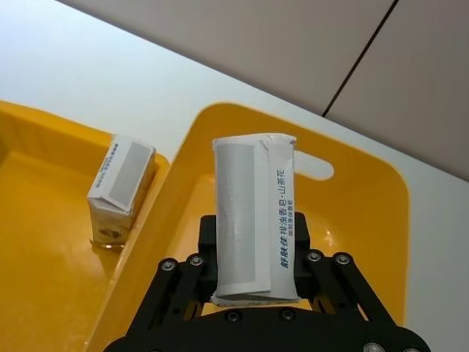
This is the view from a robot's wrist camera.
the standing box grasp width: 3.8 cm
